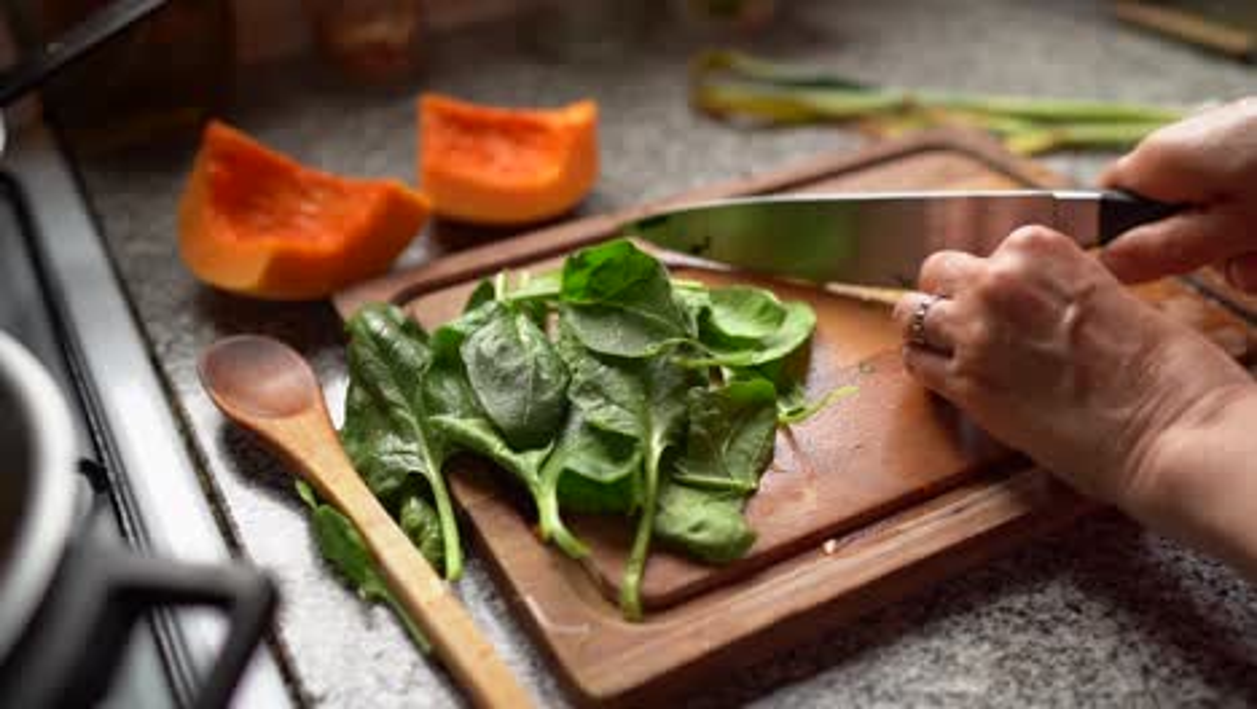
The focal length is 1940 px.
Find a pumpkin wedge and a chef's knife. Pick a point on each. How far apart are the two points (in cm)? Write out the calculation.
Pumpkin wedge: at (288, 221), depth ≈ 90.4 cm
Chef's knife: at (885, 229), depth ≈ 82.7 cm
Gap across the image ≈ 26.8 cm
Depth gap = 90.4 - 82.7 = 7.7 cm
Straight-line distance = √(gap across the image² + depth gap²) = √(26.8² + 7.7²) = 27.9 cm
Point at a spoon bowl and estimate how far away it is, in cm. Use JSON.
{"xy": [259, 377], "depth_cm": 80.0}
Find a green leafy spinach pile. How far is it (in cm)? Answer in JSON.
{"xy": [576, 409], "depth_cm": 74.9}
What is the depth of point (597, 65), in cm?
110.8
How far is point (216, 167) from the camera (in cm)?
88.0
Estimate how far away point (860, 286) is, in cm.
83.9
